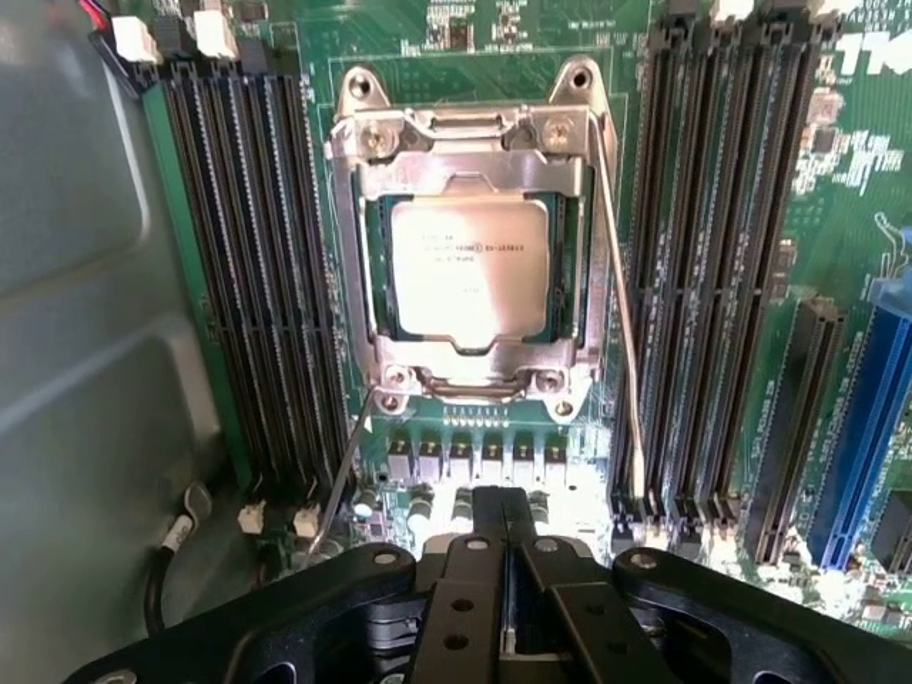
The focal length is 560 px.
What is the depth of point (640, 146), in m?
0.14
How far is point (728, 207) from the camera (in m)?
0.14
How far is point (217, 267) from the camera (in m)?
0.17
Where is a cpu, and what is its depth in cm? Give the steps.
Location: (468, 268)
Opposite edges: (391, 277), (550, 272)
Size in the image = sqrt((550 - 391)^2 + (277 - 272)^2) = 159 px
Real size ≈ 4.5 cm
Distance = focal length * real size / size in the image = 560 * 4.5 / 159 = 15.8 cm
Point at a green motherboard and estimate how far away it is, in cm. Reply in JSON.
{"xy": [470, 42], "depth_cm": 13.9}
